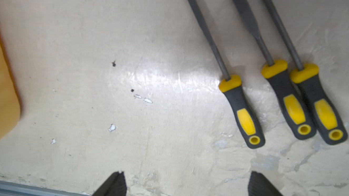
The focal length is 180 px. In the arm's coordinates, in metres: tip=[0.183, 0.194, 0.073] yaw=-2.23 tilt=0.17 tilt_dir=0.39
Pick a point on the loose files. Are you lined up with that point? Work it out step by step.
Loose files: pixel (237, 102)
Going straight down, the gripper lands at: (199, 116)
Gap right in the image: about 0.030 m
Gap up in the image: about 0.022 m
Image right, in the arm's axes = (cos(yaw), sin(yaw)) = (cos(-2.23), sin(-2.23)) = (-0.612, -0.790)
Image up, in the arm's axes = (-sin(yaw), cos(yaw)) = (0.790, -0.612)
Move = gap right * image right + gap up * image up = 0.030 * (-0.612, -0.790) + 0.022 * (0.790, -0.612) = (-0.001, -0.037) m
Goal = tip + move = (0.183, 0.194) + (-0.001, -0.037) = (0.182, 0.157) m
Distance to move = sqrt((-0.001)^2 + (-0.037)^2) = 0.037 m
Lined up (within 0.02 m)? 0.037 >= 0.02, so no
